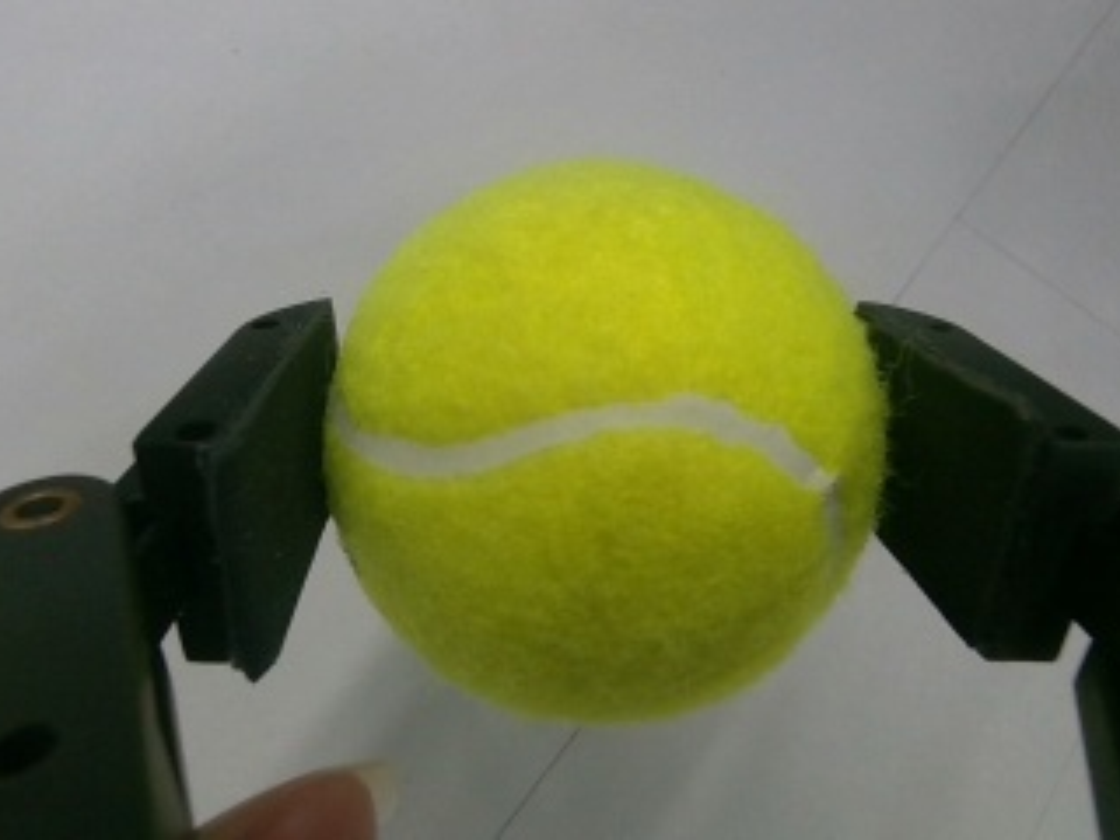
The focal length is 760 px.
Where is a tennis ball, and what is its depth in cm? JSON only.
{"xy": [607, 414], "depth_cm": 7.9}
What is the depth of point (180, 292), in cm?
18.3
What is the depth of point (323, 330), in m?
0.102
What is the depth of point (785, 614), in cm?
8.6
